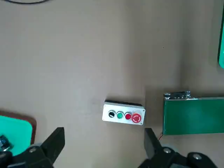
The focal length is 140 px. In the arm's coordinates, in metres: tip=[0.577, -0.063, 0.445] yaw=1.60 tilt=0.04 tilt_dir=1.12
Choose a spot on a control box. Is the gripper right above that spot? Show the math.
Control box: pixel (123, 113)
Going straight down, the gripper lands at: (109, 82)
Gap right in the picture ~ 0.057 m
Gap up in the picture ~ -0.116 m
Picture right, in the arm's axes = (cos(yaw), sin(yaw)) = (cos(1.60), sin(1.60)) = (-0.029, 1.000)
Picture up, in the arm's axes = (-sin(yaw), cos(yaw)) = (-1.000, -0.029)
Move = gap right * picture right + gap up * picture up = 0.057 * (-0.029, 1.000) + (-0.116) * (-1.000, -0.029) = (0.114, 0.060) m
New position = tip + move = (0.577, -0.063) + (0.114, 0.060) = (0.691, -0.003) m
Length of the move = sqrt(0.114**2 + 0.060**2) = 0.129 m
Lined up (within 0.02 m)? 0.129 >= 0.02, so no
